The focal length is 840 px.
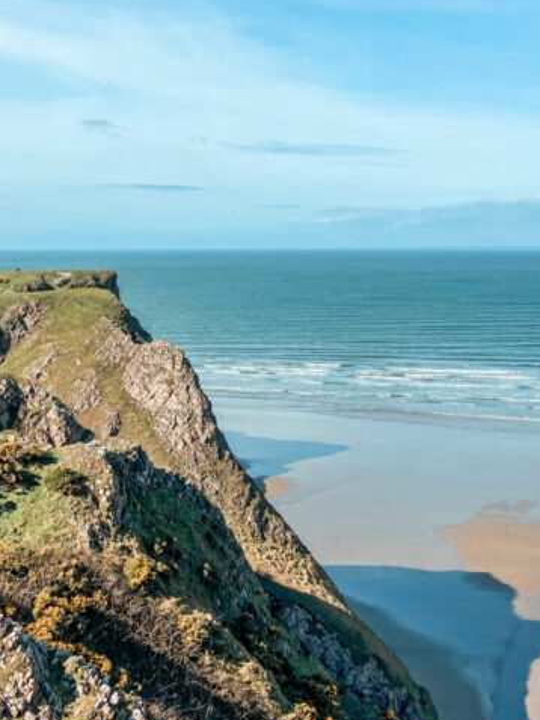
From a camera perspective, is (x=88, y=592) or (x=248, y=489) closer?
(x=88, y=592)

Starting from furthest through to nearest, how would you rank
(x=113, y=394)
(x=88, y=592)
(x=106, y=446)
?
(x=113, y=394) > (x=106, y=446) > (x=88, y=592)

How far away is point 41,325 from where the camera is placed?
5545 cm

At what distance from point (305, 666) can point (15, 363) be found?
1202 inches

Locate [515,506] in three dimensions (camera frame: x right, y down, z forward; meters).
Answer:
(18.10, 10.49, 66.38)

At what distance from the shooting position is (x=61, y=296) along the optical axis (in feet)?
189

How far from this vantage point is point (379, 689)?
3273 cm

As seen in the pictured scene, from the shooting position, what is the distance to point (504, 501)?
67.3 m

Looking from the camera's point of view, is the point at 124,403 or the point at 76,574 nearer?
the point at 76,574

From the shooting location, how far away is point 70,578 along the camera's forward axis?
25.1 metres

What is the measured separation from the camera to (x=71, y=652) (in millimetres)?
20803

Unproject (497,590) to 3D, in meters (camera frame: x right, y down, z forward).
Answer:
(13.33, 13.28, 53.71)

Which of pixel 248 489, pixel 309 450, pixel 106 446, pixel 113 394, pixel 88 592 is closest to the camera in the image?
pixel 88 592

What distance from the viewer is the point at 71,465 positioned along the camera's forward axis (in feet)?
95.0

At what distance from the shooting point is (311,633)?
33.6m

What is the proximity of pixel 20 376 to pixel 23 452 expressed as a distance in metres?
23.4

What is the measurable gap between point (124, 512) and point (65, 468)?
2.54m

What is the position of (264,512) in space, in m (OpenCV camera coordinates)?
(-0.32, 6.87, 41.11)

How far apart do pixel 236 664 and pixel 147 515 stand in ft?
18.9

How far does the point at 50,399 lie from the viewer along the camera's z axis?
132ft

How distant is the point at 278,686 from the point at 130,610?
4988 millimetres

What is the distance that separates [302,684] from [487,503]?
41.7 m

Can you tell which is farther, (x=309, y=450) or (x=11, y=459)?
(x=309, y=450)
